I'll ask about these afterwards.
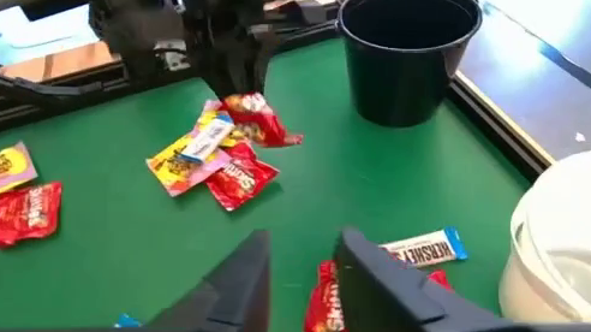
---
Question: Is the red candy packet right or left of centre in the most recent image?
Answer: left

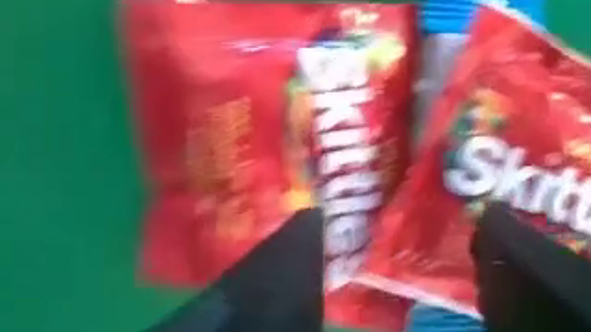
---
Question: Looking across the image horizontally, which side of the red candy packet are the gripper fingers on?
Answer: left

